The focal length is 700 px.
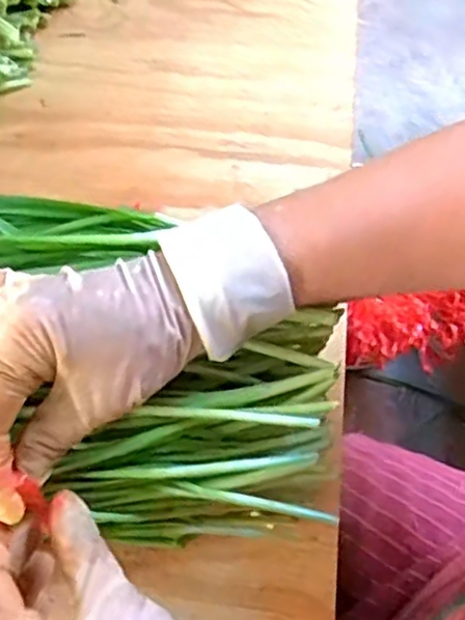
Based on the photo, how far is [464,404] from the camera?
990 mm

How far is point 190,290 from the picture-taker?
0.267 m

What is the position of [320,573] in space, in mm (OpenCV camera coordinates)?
(45, 136, 355)

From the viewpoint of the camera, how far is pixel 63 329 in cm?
25.0

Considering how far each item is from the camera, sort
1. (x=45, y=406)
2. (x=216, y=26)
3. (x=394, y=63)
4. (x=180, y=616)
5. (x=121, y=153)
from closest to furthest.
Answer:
1. (x=45, y=406)
2. (x=180, y=616)
3. (x=121, y=153)
4. (x=216, y=26)
5. (x=394, y=63)

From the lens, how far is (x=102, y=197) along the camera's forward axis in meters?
0.499

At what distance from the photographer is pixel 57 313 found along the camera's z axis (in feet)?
0.822

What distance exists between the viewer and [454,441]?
97.4cm

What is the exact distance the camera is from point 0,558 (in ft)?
0.863

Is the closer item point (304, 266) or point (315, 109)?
point (304, 266)

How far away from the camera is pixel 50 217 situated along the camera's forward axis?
0.396 m

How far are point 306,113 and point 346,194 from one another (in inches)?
11.22

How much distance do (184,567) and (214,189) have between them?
25.8 cm

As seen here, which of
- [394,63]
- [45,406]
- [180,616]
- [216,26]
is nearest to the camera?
[45,406]

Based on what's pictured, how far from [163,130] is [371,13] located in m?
1.109

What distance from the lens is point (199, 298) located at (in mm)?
266

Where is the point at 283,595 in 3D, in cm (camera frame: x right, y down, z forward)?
(2.6, 14.6, 35.0)

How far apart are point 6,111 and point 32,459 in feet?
1.122

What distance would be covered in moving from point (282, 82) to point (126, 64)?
0.125 m

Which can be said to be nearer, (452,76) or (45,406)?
(45,406)

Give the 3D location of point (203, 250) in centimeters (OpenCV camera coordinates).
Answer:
(-1.1, -2.3, 27.5)

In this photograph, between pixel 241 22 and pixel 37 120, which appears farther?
pixel 241 22

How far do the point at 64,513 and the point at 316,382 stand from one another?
120 millimetres
